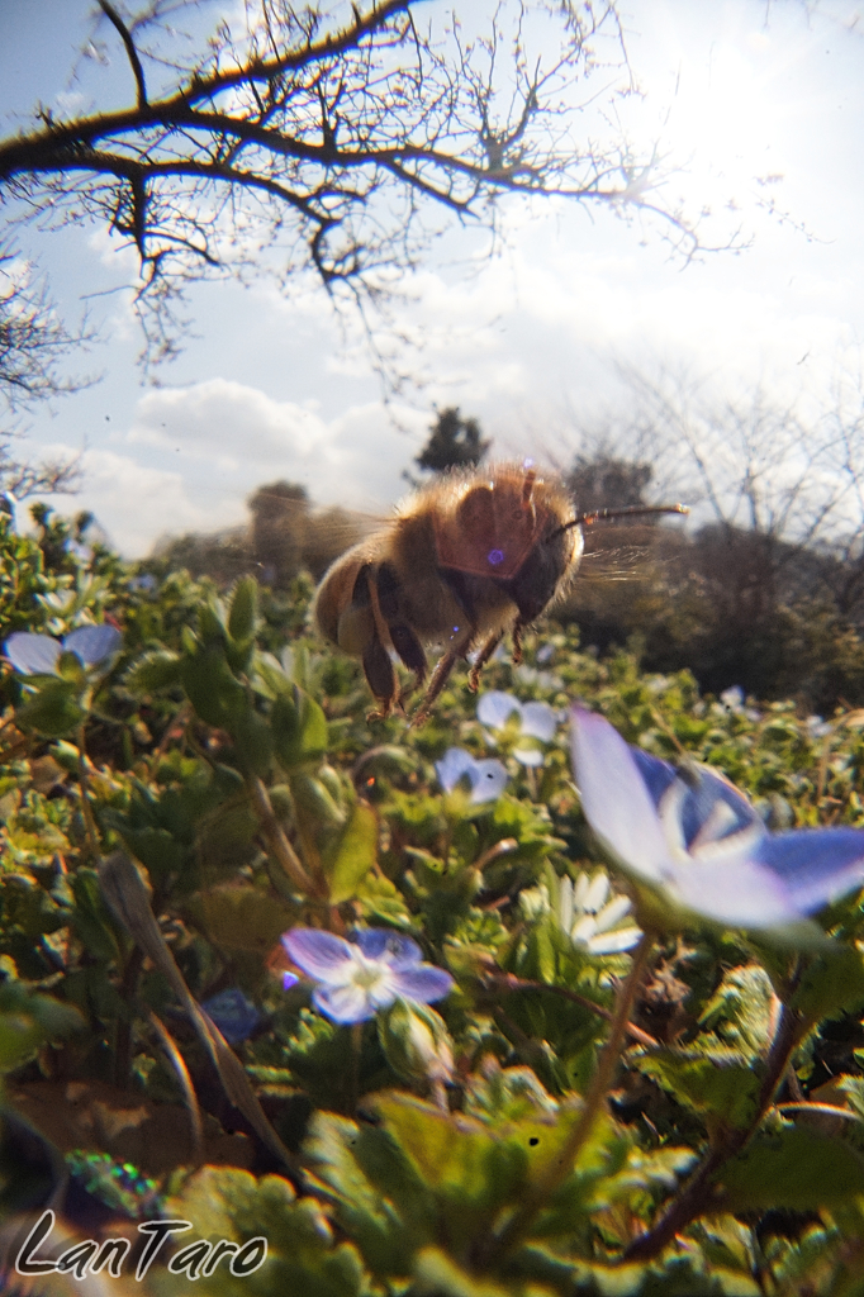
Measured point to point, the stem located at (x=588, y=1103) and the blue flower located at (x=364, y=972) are 2.3cm apart.
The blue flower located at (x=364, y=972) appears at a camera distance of 5.2cm.
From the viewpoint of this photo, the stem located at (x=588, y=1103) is 3.1cm away.
